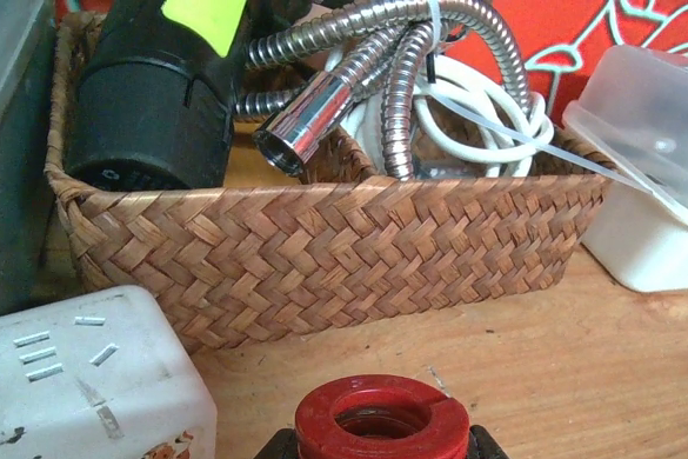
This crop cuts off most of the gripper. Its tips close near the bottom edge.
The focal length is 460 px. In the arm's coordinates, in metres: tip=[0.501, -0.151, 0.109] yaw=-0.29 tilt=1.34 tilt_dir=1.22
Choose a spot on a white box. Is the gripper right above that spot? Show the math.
White box: at (105, 411)
Where the gripper would land: (381, 449)
Gap right in the picture ≈ -0.067 m
Gap up in the picture ≈ 0.018 m
Picture right, in the arm's axes = (cos(yaw), sin(yaw)) = (cos(-0.29), sin(-0.29)) = (0.958, -0.286)
Picture up, in the arm's axes = (-sin(yaw), cos(yaw)) = (0.286, 0.958)
Move = gap right × picture right + gap up × picture up = -0.067 × (0.958, -0.286) + 0.018 × (0.286, 0.958) = (-0.059, 0.036) m
New position = tip + move = (0.501, -0.151) + (-0.059, 0.036) = (0.442, -0.115) m
Length of the move = √((-0.059)² + 0.036²) = 0.069 m
Lined up (within 0.02 m)? 0.069 ≥ 0.02, so no
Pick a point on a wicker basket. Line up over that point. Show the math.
Wicker basket: at (241, 265)
Where the gripper would land: (381, 449)
Gap right in the picture ≈ -0.047 m
Gap up in the picture ≈ 0.085 m
Picture right, in the arm's axes = (cos(yaw), sin(yaw)) = (cos(-0.29), sin(-0.29)) = (0.958, -0.286)
Picture up, in the arm's axes = (-sin(yaw), cos(yaw)) = (0.286, 0.958)
Move = gap right × picture right + gap up × picture up = -0.047 × (0.958, -0.286) + 0.085 × (0.286, 0.958) = (-0.021, 0.095) m
New position = tip + move = (0.501, -0.151) + (-0.021, 0.095) = (0.480, -0.056) m
Length of the move = √((-0.021)² + 0.095²) = 0.097 m
Lined up before moving (within 0.02 m)? 0.097 ≥ 0.02, so no
